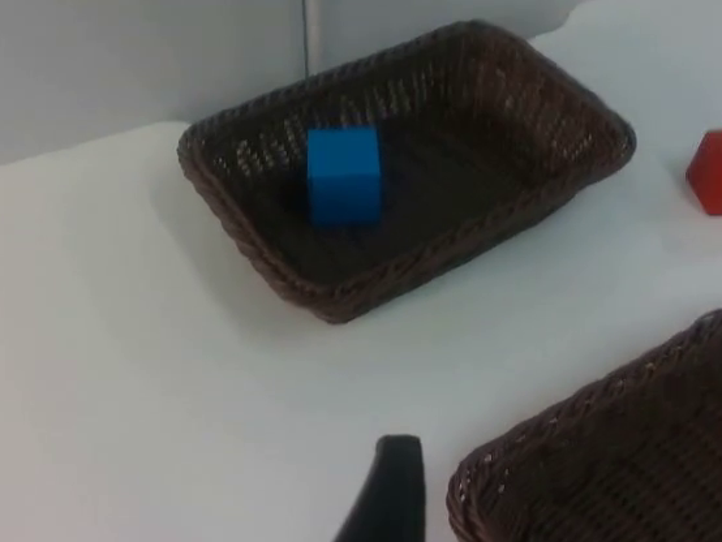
What is the depth value of the spot at (x=25, y=484)?
(A) 941 mm (B) 475 mm
B
Find the distance between the spot at (x=336, y=278) and the blue cube at (x=344, y=175).
(A) 71 mm (B) 39 mm (C) 22 mm (D) 128 mm
A
How far is the spot at (x=246, y=201) beyond the spot at (x=678, y=403) as seen from the camera?
(A) 19 mm (B) 34 mm (C) 112 mm (D) 62 mm
C
Relative to the spot at (x=336, y=278), how far back does the spot at (x=93, y=167) sit?
(A) 130 mm (B) 91 mm
B
What depth does the camera see the blue cube at (x=344, y=175) at?
(A) 541 mm (B) 766 mm
A
